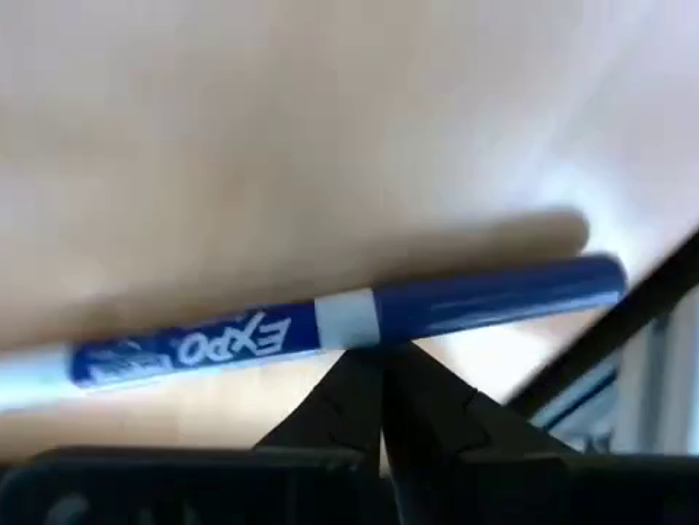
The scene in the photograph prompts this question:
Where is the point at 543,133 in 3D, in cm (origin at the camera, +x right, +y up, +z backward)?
(3.6, 2.4, -9.1)

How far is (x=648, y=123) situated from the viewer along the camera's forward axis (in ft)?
0.310

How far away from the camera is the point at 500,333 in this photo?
0.123 meters

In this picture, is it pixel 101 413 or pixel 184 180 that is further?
pixel 101 413

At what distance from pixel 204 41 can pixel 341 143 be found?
0.092ft

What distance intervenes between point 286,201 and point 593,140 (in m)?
0.061

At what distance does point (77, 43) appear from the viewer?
6.4 cm

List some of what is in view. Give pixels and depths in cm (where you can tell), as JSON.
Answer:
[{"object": "grey band", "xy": [350, 315]}, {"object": "blue marker", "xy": [284, 339], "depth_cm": 9.3}]

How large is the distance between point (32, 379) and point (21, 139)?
53 millimetres

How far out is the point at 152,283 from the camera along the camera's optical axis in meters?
0.096

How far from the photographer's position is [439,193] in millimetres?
96

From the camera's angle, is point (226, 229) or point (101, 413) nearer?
point (226, 229)

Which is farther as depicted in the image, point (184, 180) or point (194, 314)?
point (194, 314)

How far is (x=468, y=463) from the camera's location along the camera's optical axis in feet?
0.165

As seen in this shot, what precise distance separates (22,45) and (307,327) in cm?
6.5

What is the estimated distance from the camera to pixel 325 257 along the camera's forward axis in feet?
0.333

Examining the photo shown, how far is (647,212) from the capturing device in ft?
0.360

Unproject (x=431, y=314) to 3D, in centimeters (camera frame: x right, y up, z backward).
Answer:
(1.6, -1.0, -9.5)
